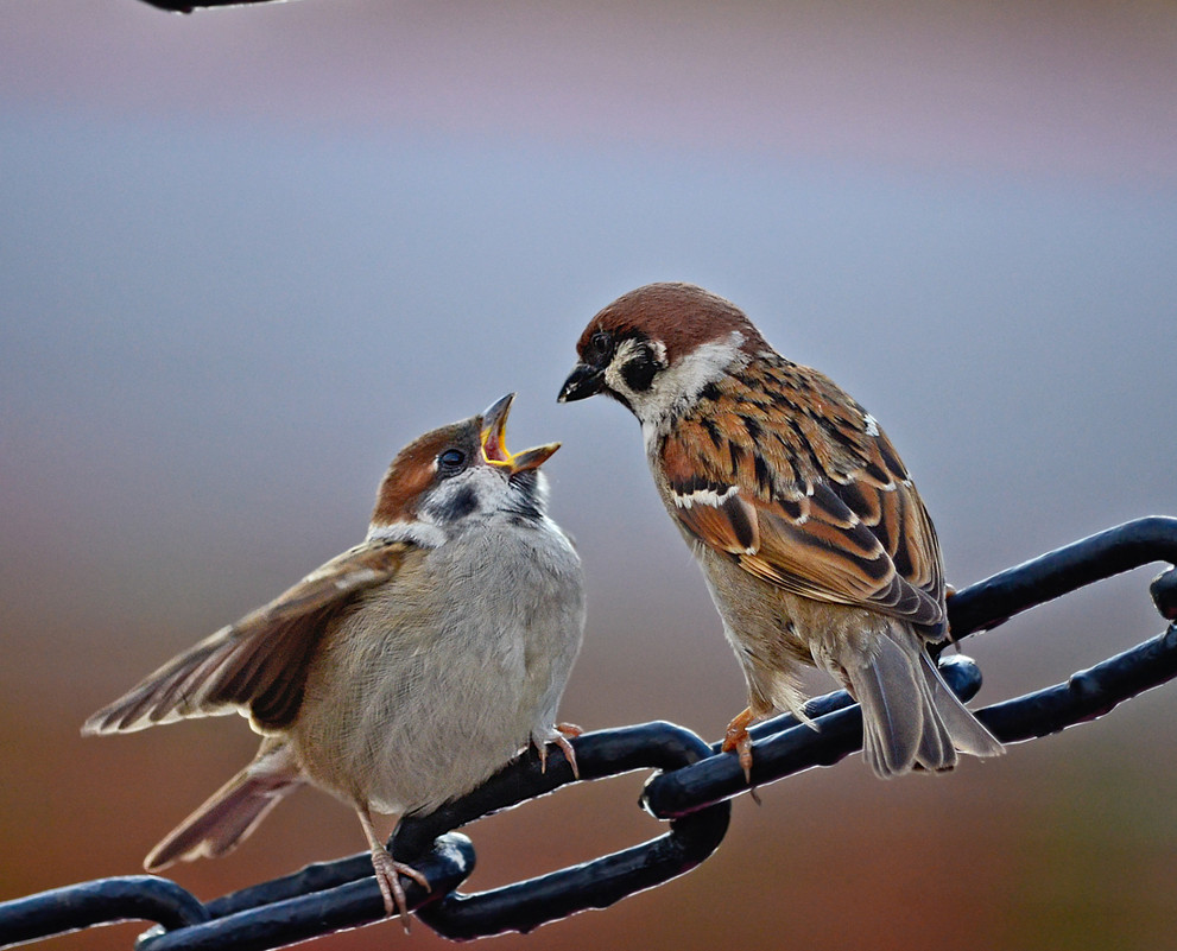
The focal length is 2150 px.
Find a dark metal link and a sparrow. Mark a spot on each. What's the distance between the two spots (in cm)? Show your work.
Dark metal link: pixel (317, 907), depth ≈ 36.0 cm
Sparrow: pixel (391, 654), depth ≈ 46.5 cm
Gap across the image ≈ 3.4 cm
Depth gap = 46.5 - 36.0 = 10.5 cm
Distance = √(gap across the image² + depth gap²) = √(3.4² + 10.5²) = 11.0 cm
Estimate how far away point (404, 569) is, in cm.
48.4
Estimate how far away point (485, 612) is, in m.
0.470
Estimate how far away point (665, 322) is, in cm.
50.6
